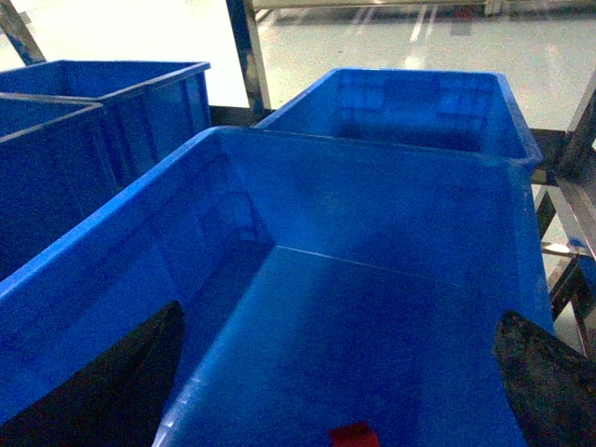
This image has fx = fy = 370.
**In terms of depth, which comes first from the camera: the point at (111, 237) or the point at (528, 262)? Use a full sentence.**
Between the point at (111, 237) and the point at (528, 262), the one more in the foreground is the point at (528, 262).

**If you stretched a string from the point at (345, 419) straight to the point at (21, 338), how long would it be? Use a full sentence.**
From the point at (345, 419) to the point at (21, 338) it is 10.0 inches.

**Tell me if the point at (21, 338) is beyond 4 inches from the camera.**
yes

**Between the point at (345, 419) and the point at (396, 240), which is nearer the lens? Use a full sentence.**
Checking the point at (396, 240) against the point at (345, 419), the one with less depth is the point at (345, 419).

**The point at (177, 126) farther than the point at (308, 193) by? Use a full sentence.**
Along the optical axis, the point at (177, 126) lies beyond the point at (308, 193) by 15.2 inches.

